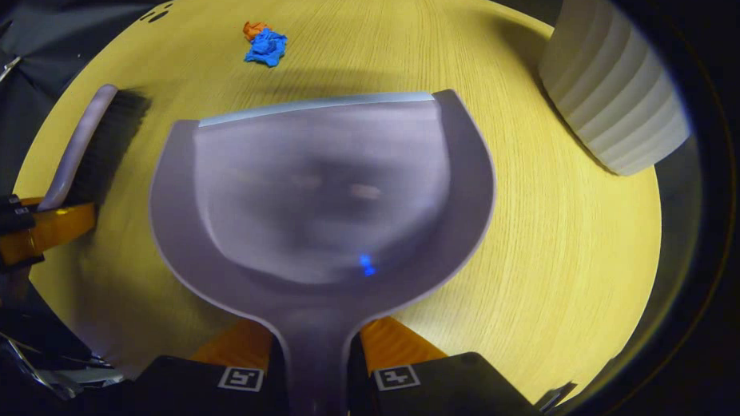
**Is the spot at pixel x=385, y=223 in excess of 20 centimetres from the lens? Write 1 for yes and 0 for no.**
0

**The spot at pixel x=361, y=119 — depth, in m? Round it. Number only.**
0.16

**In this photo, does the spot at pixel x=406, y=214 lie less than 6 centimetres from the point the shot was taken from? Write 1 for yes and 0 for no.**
0

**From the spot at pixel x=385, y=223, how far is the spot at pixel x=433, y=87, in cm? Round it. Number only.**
13

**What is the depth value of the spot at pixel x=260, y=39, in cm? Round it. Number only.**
17

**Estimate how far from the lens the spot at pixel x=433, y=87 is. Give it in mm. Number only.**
185

